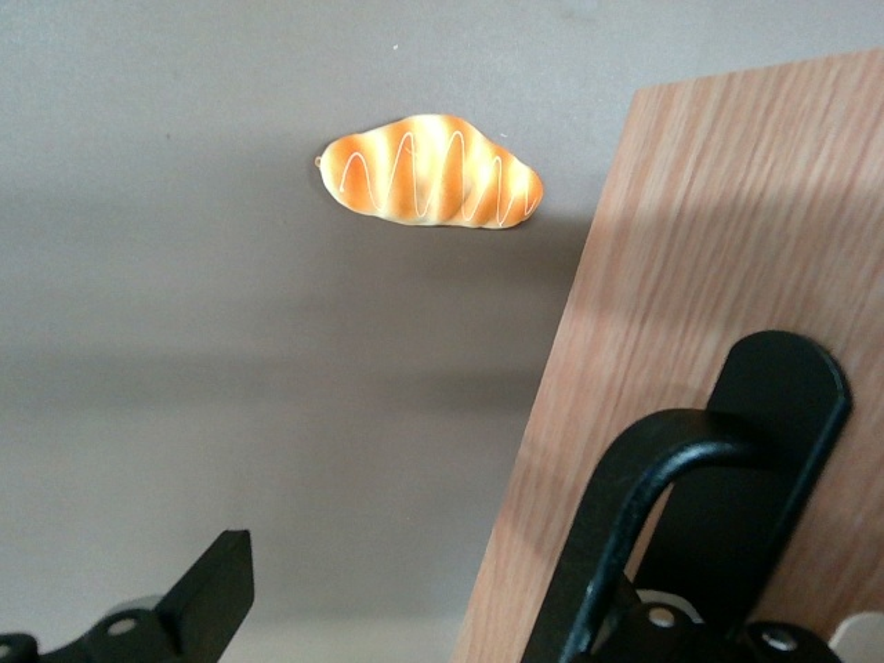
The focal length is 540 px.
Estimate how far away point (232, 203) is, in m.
0.312
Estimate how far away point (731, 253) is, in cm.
13.5
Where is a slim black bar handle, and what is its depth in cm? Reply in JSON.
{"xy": [649, 470], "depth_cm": 11.1}
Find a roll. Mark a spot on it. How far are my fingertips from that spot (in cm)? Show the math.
Where the fingertips would meet: pixel (406, 511), depth ≈ 16.3 cm
Roll: pixel (431, 171), depth ≈ 29.7 cm
Ahead = object depth - fingertip depth = 29.7 - 16.3 = 13.4 cm
Right of the fingertips ≈ 0.4 cm
Down from the fingertips ≈ -14.5 cm
Total distance = sqrt(ahead^2 + right^2 + down^2) = sqrt(13.4^2 + 0.4^2 + (-14.5)^2) = 19.7 cm
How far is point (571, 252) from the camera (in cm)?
37.7
